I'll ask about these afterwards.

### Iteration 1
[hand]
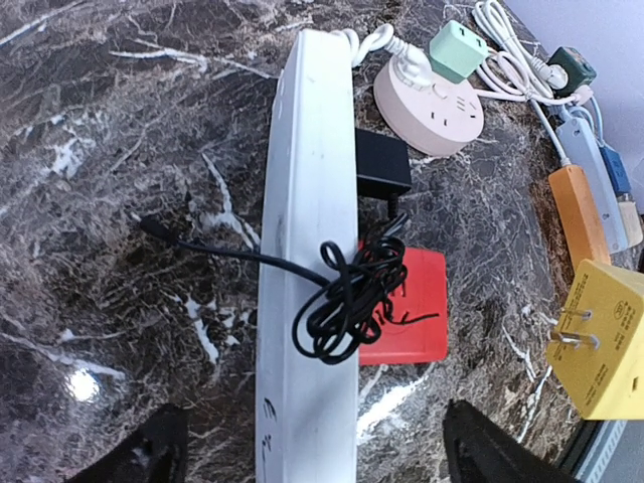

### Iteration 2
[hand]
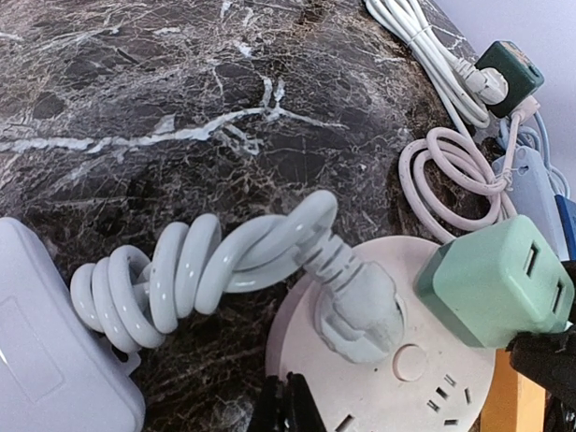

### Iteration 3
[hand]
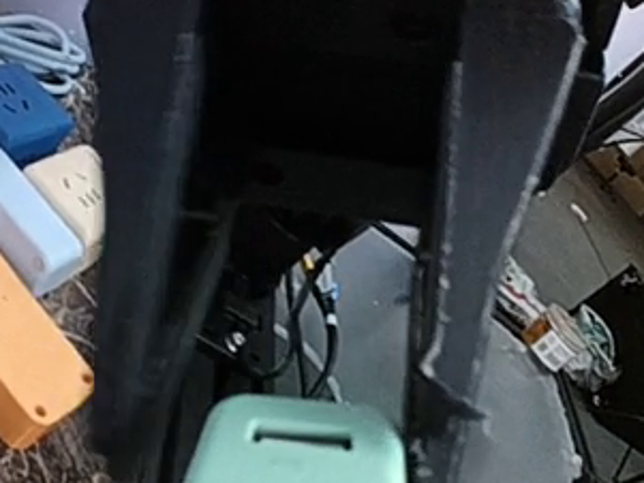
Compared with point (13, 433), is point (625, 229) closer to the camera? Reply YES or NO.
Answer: NO
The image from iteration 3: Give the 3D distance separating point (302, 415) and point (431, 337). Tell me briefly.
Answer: approx 0.020 metres
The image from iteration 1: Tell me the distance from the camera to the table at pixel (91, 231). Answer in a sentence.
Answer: It's about 0.176 metres away.
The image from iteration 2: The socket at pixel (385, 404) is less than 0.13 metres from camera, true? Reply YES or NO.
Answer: YES
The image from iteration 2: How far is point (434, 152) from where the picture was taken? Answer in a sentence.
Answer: It's 0.188 metres away.
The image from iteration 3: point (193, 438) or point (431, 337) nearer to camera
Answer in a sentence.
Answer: Pretty sure it's point (431, 337).
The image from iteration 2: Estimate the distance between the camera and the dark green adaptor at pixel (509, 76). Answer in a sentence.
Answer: It's roughly 0.229 metres from the lens.
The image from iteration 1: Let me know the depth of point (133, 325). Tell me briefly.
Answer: 0.173 metres.
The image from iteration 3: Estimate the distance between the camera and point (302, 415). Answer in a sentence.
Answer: Its depth is about 0.093 metres.
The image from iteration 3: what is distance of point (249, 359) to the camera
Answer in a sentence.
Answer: The depth is 0.473 metres.
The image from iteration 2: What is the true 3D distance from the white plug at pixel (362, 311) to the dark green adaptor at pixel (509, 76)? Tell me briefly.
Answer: Approximately 0.280 metres.
